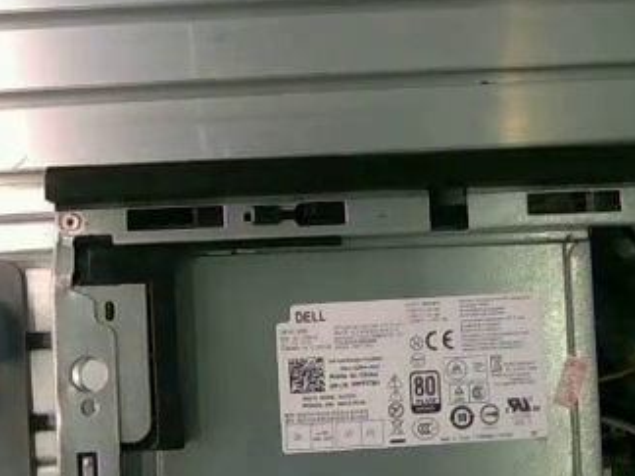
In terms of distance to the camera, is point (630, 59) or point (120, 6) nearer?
point (120, 6)

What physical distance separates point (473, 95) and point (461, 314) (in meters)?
0.20

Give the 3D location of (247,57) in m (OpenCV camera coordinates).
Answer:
(-0.035, -0.089, 0.387)

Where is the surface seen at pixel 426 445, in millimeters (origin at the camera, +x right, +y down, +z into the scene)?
(31, 60, 224)

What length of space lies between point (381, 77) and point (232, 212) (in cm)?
20.2

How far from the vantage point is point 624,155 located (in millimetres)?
226

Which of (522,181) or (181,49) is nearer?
(522,181)

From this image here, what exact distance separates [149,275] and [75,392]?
0.04 meters

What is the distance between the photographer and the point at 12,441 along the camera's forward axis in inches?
13.95

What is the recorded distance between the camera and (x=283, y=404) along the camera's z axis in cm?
22.0

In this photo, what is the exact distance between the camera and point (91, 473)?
0.20 meters

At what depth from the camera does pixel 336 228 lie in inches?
8.51

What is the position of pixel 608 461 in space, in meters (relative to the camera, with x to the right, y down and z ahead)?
(0.137, 0.106, 0.372)

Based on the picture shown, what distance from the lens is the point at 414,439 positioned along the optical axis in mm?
223

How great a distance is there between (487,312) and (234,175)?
0.272 ft

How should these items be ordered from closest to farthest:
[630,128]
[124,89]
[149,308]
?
[149,308] → [124,89] → [630,128]

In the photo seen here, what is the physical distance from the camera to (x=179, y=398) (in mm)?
209

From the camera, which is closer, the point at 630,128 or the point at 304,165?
the point at 304,165

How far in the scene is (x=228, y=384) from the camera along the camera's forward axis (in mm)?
218

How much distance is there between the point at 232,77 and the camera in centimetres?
38.6

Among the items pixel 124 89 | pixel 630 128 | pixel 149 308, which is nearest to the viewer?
pixel 149 308

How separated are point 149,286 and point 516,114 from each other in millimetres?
252

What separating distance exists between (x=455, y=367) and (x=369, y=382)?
0.03m
